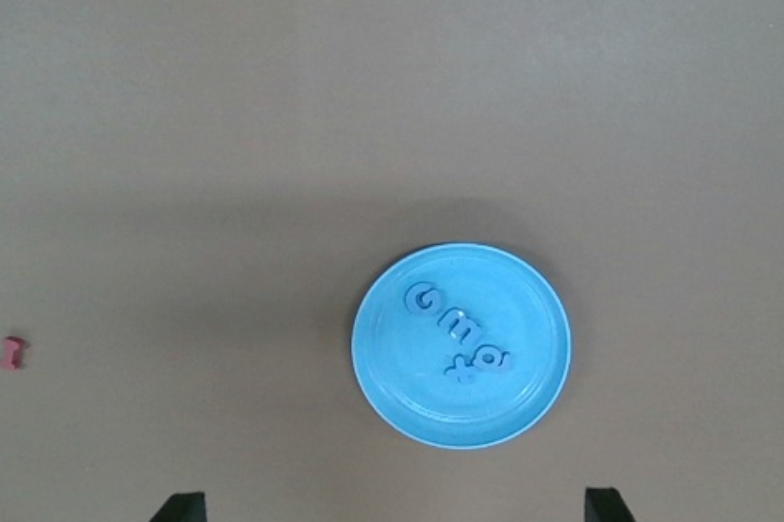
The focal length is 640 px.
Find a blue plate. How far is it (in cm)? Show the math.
Location: (461, 330)
Opposite edges: (352, 346), (571, 346)
Size in pixels = 571 - 352 = 219 px
True size: about 19.8 cm
Distance from the camera = focal length * true size / size in pixels = 640 * 19.8 / 219 = 57.9 cm
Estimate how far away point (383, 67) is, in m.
0.546
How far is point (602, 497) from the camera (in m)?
0.148
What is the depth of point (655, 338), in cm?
59.7
